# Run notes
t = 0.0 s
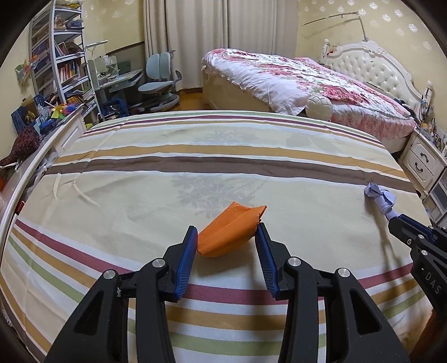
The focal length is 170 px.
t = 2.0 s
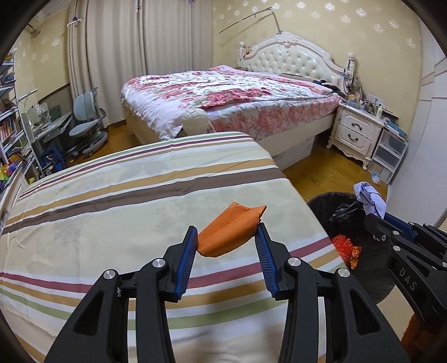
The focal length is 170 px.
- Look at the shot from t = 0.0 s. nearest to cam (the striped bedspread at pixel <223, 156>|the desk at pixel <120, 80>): The striped bedspread
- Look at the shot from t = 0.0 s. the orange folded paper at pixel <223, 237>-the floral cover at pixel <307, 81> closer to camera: The orange folded paper
